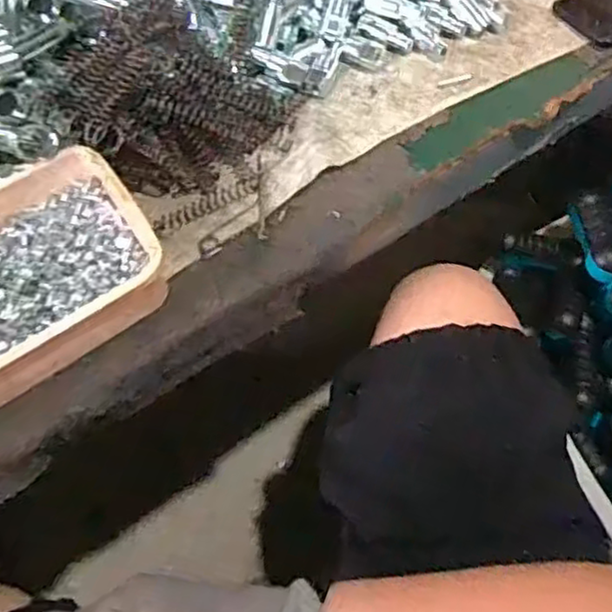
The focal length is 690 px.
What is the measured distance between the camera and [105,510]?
1.085 metres

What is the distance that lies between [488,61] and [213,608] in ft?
1.423

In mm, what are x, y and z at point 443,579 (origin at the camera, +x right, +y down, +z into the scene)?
(76, 139, 379)

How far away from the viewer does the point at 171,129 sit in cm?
53.6

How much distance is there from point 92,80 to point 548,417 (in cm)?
44.2

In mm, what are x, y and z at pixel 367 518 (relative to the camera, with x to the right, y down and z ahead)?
(55, 162, 576)

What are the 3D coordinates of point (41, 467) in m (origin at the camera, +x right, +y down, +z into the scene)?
(-0.153, 0.093, 0.497)

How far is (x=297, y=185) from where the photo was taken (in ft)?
1.708

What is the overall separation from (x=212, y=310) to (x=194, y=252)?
49 millimetres

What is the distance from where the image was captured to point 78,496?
106.7 cm

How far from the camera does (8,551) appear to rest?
3.408 ft

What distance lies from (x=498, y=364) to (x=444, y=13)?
308mm

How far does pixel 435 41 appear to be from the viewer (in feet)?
1.816

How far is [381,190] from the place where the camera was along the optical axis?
50.5 centimetres

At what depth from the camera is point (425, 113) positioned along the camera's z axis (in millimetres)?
530

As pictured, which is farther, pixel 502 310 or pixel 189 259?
pixel 502 310

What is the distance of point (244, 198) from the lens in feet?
1.726

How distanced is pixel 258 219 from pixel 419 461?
229 millimetres

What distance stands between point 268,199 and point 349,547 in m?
0.278

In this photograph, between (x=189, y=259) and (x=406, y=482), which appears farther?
(x=406, y=482)
